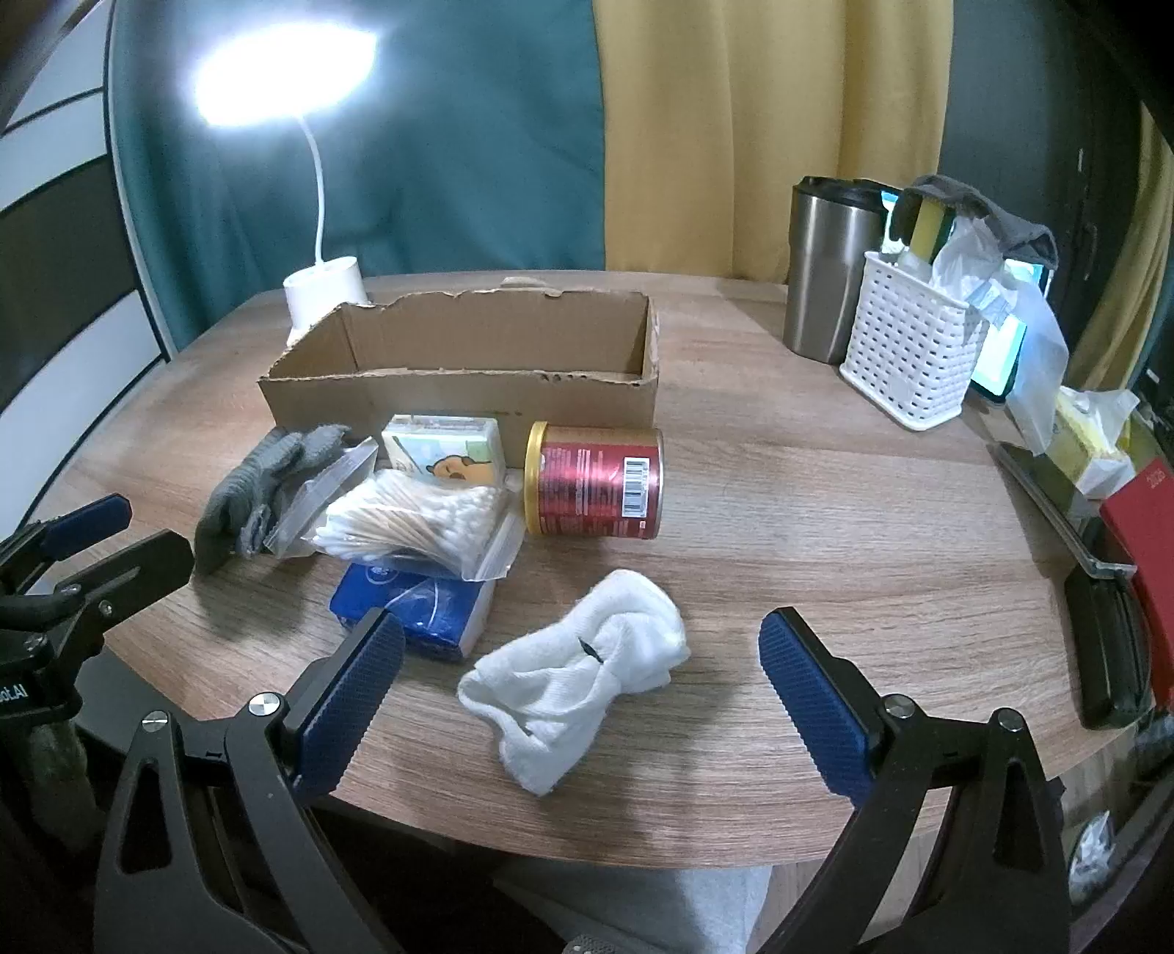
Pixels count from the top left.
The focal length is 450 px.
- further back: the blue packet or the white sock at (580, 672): blue packet
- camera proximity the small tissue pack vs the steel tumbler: small tissue pack
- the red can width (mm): 60
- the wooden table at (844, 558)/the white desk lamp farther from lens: white desk lamp
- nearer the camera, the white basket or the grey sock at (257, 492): grey sock
